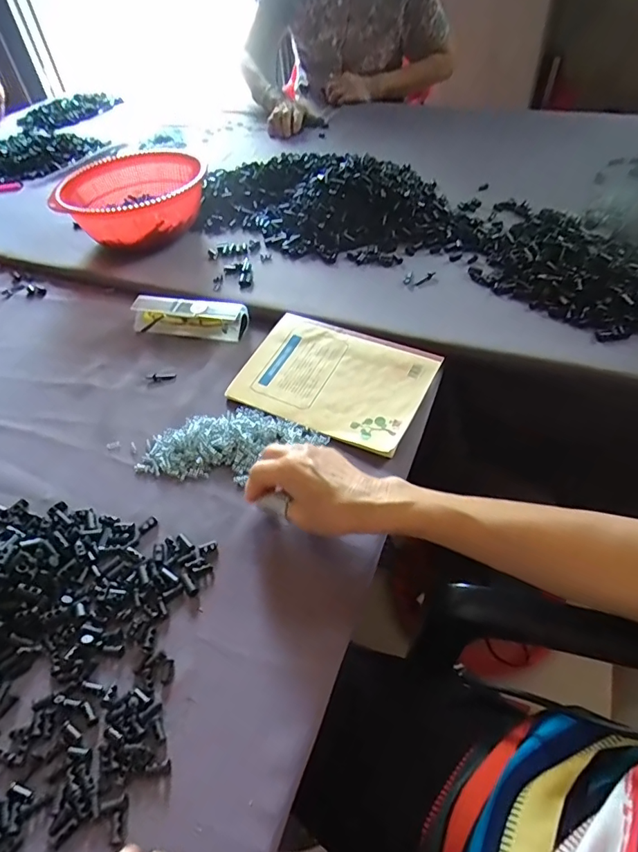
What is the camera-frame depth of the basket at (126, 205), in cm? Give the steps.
Opposite edges: (48, 205), (204, 177)
Actual size across the line of sight ≈ 26.3 cm
Apparent size = √((204 − 48)² + (205 − 177)²) = 158 px
Focal length ≈ 480 px
Distance from the camera = focal length × actual size ÷ apparent size = 480 × 26.3 ÷ 158 = 79.9 cm
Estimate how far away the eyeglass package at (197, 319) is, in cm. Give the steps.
Opposite edges: (131, 311), (248, 323)
Actual size across the line of sight ≈ 15.5 cm
Apparent size = √((248 − 131)² + (323 − 311)²) = 118 px
Distance from the camera = focal length × actual size ÷ apparent size = 480 × 15.5 ÷ 118 = 63.1 cm
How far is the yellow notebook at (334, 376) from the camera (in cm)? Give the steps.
Opposite edges: (253, 352), (417, 411)
Actual size across the line of sight ≈ 19.5 cm
Apparent size = √((417 − 253)² + (411 − 352)²) = 174 px
Distance from the camera = focal length × actual size ÷ apparent size = 480 × 19.5 ÷ 174 = 53.8 cm
